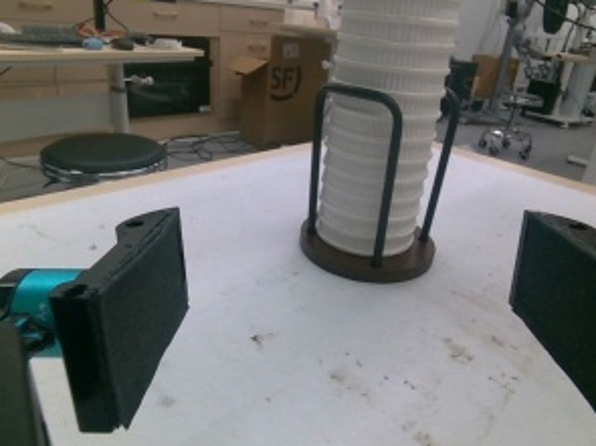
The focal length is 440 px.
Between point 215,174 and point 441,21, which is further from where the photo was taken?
point 215,174

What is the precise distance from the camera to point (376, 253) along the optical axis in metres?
0.303

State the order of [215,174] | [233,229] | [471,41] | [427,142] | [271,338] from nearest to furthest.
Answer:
[271,338]
[427,142]
[233,229]
[215,174]
[471,41]

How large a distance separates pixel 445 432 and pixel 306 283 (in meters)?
0.134

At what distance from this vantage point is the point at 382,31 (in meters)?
0.259

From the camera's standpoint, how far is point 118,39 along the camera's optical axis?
1.472 metres

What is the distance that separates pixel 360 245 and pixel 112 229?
197 mm

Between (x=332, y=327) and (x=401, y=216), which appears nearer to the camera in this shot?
(x=332, y=327)

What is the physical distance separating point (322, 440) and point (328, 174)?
183 mm

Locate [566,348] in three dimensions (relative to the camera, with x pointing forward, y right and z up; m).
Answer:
(0.083, 0.052, -0.024)

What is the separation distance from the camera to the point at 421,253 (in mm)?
333

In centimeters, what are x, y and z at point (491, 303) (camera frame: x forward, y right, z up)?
(29.7, 13.3, -5.6)

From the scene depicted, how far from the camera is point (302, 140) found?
2786 mm

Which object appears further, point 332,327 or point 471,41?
point 471,41

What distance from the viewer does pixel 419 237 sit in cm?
35.0

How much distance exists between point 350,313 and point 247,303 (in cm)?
6.5

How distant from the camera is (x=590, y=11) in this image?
12.546ft

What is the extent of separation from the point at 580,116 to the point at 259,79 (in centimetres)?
343.3

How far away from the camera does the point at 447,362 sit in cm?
24.1

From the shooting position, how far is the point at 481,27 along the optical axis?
13.250 feet

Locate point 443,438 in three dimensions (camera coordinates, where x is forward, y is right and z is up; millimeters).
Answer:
(195, 66, -98)

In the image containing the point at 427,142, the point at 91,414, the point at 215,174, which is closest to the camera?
the point at 91,414

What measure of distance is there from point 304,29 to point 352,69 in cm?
212.0
